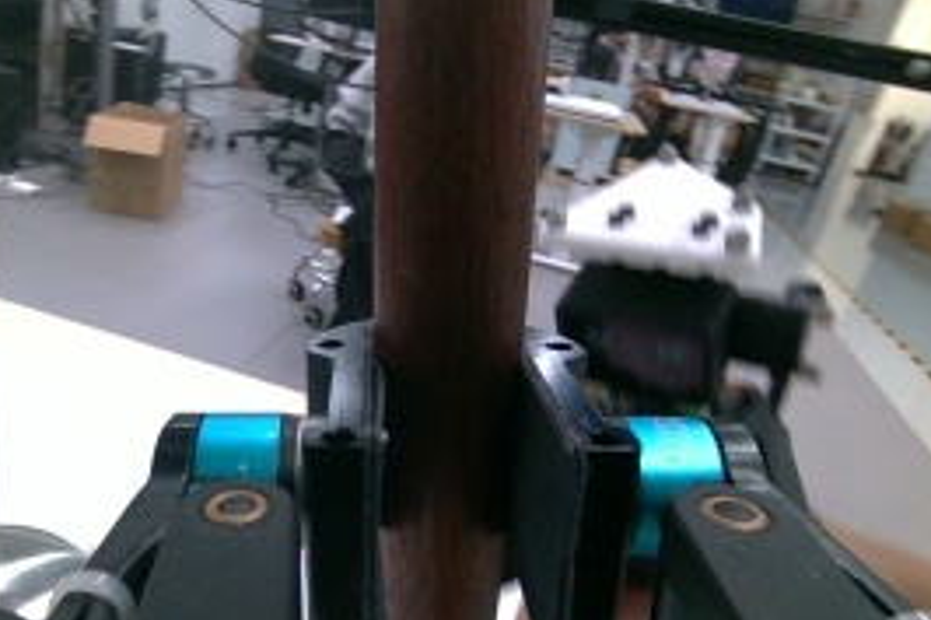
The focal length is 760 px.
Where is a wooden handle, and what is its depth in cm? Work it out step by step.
Location: (470, 295)
Endpoints: (376, 293), (523, 303)
Size in the image = sqrt((523 - 376)**2 + (303 - 293)**2) = 147 px
Actual size ~ 1.6 cm
Distance = focal length * actual size / size in the image = 760 * 1.6 / 147 = 8.3 cm
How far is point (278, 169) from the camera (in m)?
4.022
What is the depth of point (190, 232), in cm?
302.2
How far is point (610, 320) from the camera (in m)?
0.179
